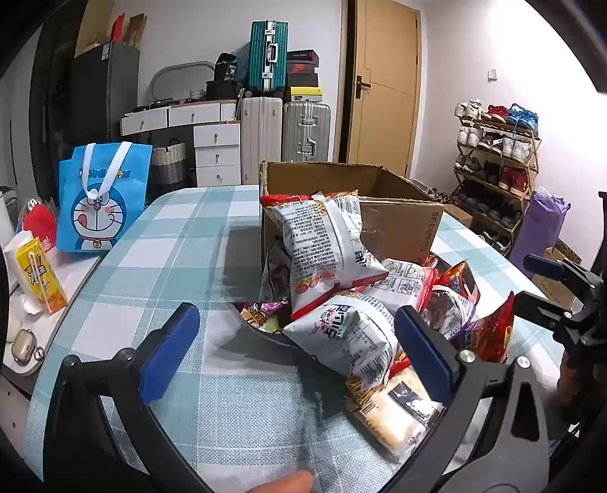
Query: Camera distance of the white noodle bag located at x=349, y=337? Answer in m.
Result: It's roughly 0.132 m from the lens.
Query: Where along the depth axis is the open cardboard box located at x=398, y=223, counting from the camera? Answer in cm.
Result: 23.0 cm or so.
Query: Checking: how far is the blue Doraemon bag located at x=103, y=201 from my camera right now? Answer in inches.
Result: 14.8 in.
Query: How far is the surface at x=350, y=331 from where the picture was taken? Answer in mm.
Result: Estimated at 133 mm.
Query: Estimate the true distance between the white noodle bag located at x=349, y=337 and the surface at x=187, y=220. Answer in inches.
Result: approx 14.2 in
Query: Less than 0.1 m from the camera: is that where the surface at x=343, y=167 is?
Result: No.
